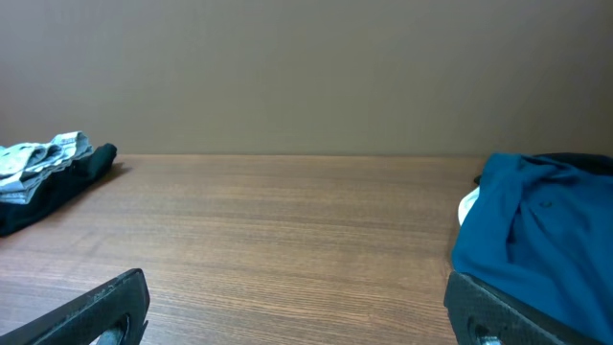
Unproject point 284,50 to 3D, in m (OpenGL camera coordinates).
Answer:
(-0.033, 0.217, -0.556)

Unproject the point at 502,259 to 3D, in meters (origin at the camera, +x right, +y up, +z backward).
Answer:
(0.203, -0.089, -0.314)

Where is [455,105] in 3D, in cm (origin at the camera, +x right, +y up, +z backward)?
(27.1, 11.7, -55.1)

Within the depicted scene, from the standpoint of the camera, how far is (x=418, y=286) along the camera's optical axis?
321mm

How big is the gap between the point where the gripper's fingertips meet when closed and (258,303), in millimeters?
247

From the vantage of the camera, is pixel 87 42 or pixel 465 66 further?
pixel 87 42

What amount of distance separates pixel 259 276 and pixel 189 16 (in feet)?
1.560

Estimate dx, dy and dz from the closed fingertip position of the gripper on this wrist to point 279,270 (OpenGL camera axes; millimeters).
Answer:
(-28, -78, -260)

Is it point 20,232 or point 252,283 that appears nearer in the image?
point 252,283

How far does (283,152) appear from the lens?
65.7 centimetres

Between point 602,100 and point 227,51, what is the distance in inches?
25.43

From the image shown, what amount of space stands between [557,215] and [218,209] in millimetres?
437

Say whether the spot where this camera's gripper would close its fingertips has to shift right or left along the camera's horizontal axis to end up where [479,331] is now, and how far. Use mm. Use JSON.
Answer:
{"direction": "right", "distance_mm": 46}

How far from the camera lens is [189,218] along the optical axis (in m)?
0.467

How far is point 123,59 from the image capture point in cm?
62.0

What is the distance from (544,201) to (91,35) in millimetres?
809

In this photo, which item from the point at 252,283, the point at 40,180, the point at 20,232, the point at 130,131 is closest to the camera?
the point at 252,283

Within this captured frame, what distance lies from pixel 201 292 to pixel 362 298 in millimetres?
171

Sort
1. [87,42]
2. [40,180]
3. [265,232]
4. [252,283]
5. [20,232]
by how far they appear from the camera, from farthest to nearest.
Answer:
[87,42] → [40,180] → [20,232] → [265,232] → [252,283]

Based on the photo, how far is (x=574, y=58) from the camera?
0.486 metres

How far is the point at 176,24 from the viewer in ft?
1.863

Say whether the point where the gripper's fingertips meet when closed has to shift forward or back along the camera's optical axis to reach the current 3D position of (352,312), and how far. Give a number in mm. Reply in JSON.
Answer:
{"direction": "forward", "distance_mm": 203}

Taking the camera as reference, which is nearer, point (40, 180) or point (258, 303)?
point (258, 303)

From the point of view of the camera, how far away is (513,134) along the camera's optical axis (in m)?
0.558

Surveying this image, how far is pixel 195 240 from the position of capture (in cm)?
41.7

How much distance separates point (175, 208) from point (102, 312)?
44.9 cm

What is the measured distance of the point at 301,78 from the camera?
1.886 feet
